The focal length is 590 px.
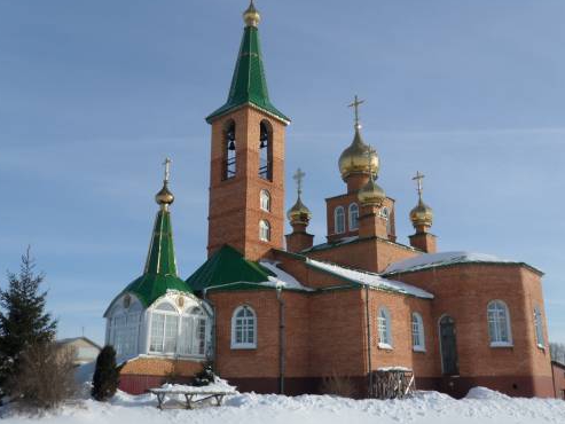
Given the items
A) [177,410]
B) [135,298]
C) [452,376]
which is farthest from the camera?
[452,376]

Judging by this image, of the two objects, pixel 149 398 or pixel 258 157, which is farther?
pixel 258 157

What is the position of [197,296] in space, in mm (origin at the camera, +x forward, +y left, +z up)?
(20697, 2946, -2928)

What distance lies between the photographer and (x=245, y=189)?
2287 centimetres

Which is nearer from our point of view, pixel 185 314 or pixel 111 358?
pixel 111 358

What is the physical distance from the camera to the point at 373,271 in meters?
24.9

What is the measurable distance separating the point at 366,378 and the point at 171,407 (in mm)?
7524

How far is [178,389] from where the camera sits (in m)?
13.8

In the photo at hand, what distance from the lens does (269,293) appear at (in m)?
20.1

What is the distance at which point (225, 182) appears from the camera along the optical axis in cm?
2387

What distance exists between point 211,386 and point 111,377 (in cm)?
358

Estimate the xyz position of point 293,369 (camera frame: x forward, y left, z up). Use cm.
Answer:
(1998, -39, -530)

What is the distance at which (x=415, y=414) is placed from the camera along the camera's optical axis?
1410cm

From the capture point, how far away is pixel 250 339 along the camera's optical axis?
19.8 m

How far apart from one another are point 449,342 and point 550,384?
394cm

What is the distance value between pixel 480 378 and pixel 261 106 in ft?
43.7

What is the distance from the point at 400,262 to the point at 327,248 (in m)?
3.48

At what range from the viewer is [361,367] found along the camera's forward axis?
19.3 m

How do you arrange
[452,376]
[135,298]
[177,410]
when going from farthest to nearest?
[452,376] > [135,298] > [177,410]

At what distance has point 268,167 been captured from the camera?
24.1m

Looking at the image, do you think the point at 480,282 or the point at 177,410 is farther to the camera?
the point at 480,282

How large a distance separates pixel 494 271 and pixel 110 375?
1467cm

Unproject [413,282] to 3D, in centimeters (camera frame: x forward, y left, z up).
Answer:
(2390, -529, -285)
